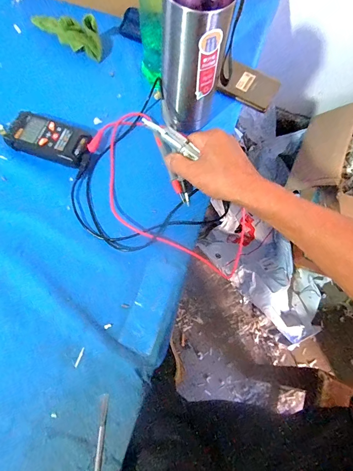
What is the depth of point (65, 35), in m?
0.492
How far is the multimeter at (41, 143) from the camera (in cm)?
45.2
